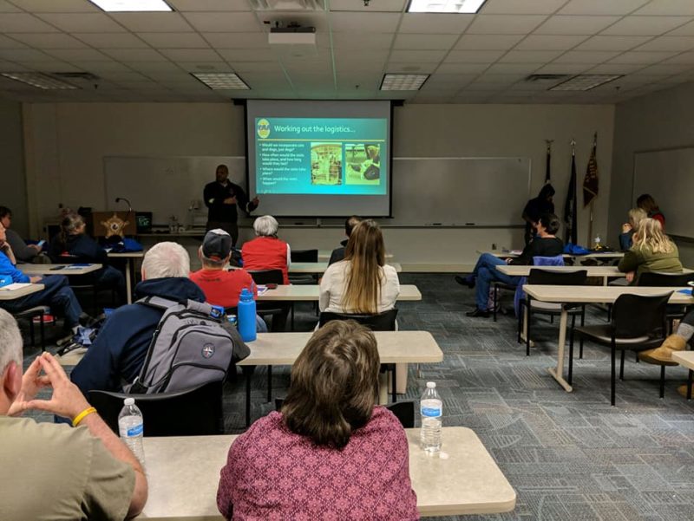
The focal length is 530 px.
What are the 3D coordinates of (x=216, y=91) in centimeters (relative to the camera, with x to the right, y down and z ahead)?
(-201, -261, 817)

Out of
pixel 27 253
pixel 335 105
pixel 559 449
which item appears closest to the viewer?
pixel 559 449

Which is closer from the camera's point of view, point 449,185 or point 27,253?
point 27,253

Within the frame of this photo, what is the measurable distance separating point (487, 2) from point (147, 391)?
3869 mm

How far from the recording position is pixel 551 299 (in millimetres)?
3922

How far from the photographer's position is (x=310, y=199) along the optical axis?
9.21 metres

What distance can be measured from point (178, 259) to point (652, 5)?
4.23 meters

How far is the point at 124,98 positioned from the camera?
880 cm

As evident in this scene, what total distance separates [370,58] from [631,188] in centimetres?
524

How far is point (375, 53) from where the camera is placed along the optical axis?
584 centimetres

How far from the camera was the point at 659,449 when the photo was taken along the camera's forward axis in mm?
3152

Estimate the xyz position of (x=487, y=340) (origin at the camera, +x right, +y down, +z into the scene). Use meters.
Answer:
(1.43, 0.81, 5.39)

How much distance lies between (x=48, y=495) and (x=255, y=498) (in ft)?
1.35

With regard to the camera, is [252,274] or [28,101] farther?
[28,101]

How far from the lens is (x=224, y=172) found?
338 inches

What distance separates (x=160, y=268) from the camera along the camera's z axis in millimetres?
2365

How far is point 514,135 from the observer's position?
937 centimetres

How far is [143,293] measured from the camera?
2229 millimetres

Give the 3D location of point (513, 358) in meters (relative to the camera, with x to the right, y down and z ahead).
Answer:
(1.51, 0.89, 4.82)

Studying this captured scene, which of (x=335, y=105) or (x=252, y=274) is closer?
(x=252, y=274)

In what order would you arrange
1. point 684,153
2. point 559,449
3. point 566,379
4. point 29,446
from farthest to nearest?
1. point 684,153
2. point 566,379
3. point 559,449
4. point 29,446

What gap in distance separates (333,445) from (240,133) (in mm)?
8714

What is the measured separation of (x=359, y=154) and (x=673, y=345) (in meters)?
6.06
